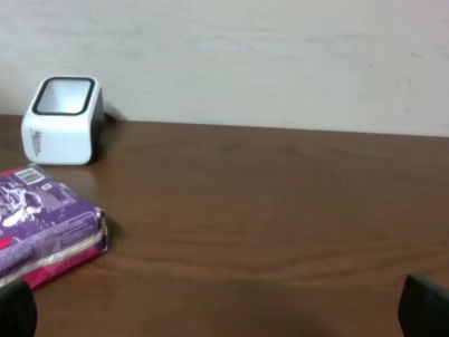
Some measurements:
the purple packet at (11, 228) L/R of the gripper = left
side shift to align with the printed barcode at (29, 175) = left by 7.1 in
fingertip advance needed to reach the purple packet at (11, 228) = 6.6 in
camera range to the printed barcode at (29, 175) = 13.9 in
